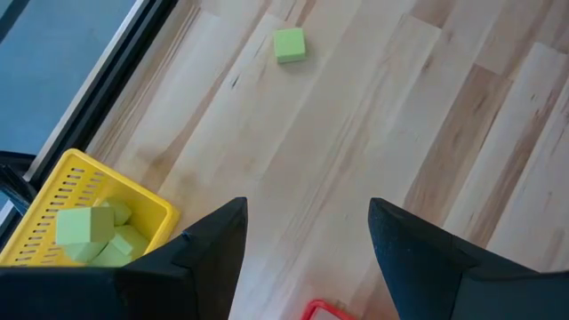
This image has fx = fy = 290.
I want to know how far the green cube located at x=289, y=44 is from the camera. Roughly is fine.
30 cm
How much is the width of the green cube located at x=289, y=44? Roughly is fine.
3 cm
